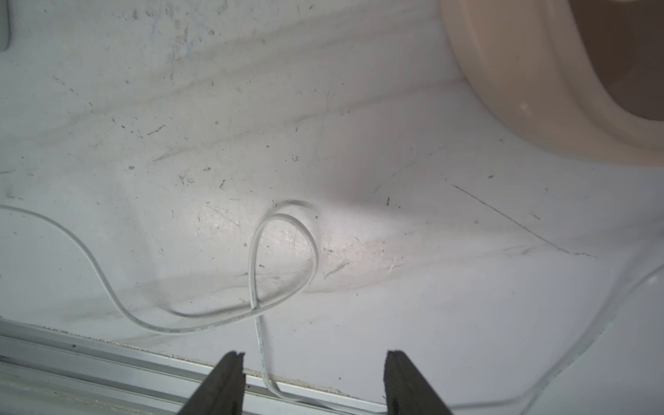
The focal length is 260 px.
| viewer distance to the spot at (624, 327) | 180mm |
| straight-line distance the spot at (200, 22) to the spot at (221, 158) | 68mm |
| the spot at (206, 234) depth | 174mm |
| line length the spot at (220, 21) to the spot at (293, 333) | 191mm |
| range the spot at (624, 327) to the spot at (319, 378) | 208mm |
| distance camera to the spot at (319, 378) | 200mm |
